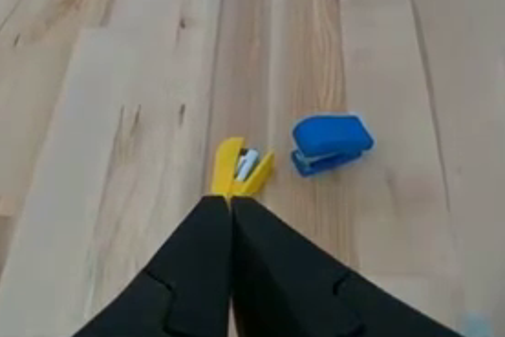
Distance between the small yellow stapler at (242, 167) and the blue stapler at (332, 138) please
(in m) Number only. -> 0.047
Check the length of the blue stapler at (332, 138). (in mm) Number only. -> 40
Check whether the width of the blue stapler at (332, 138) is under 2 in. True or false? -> True.
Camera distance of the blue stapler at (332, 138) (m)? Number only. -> 0.296
